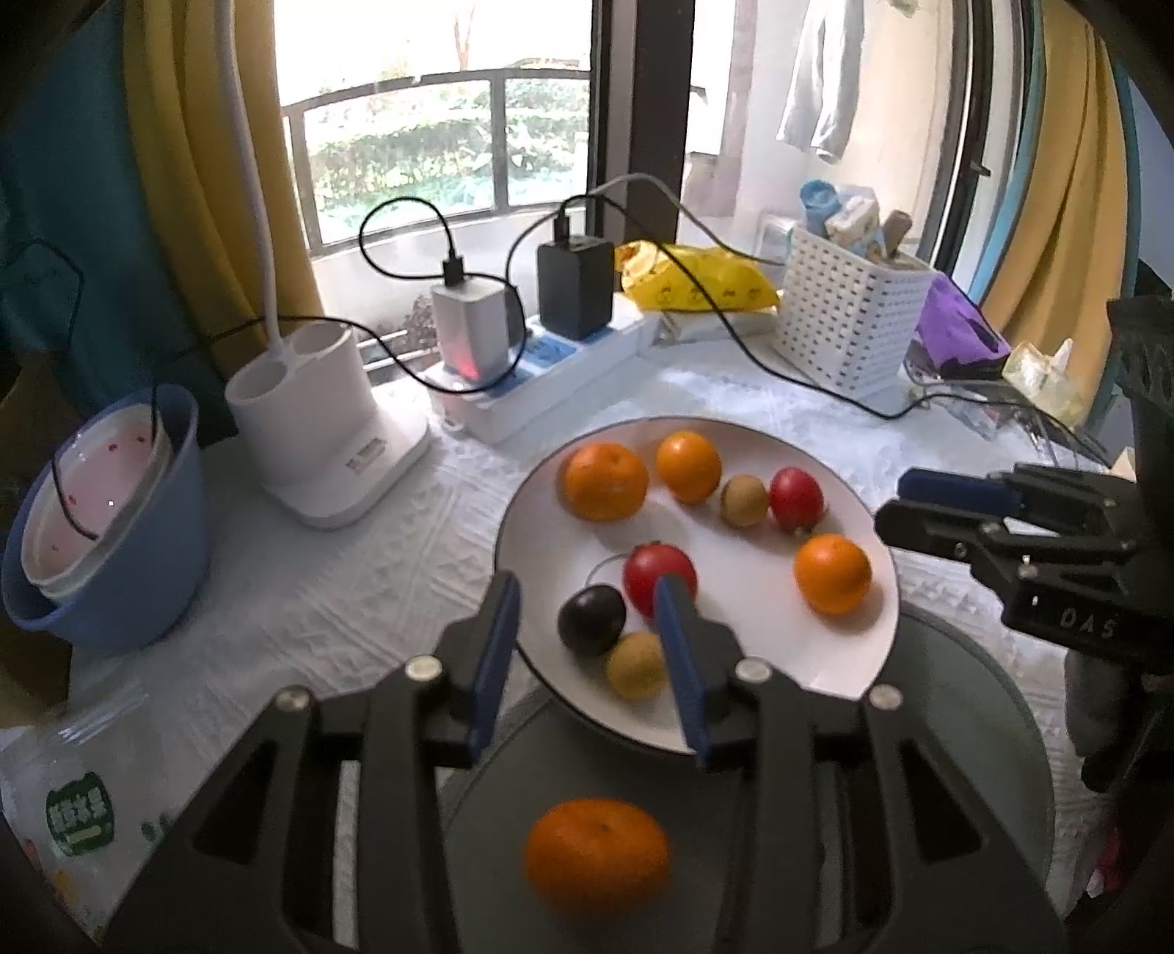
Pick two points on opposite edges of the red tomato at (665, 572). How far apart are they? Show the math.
True span: about 2.8 cm
Endpoints: (624, 591), (691, 561)
Span in the image = sqrt((691 - 624)^2 + (591 - 561)^2) = 73 px
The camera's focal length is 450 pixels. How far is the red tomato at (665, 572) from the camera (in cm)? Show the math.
Distance = focal length * true span / span in the image = 450 * 2.8 / 73 = 17.3 cm
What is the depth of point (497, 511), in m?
0.230
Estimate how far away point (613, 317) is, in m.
0.329
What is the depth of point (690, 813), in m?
0.125
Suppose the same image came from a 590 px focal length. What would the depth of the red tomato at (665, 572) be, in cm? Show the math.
Distance = focal length * true span / span in the image = 590 * 2.8 / 73 = 22.6 cm
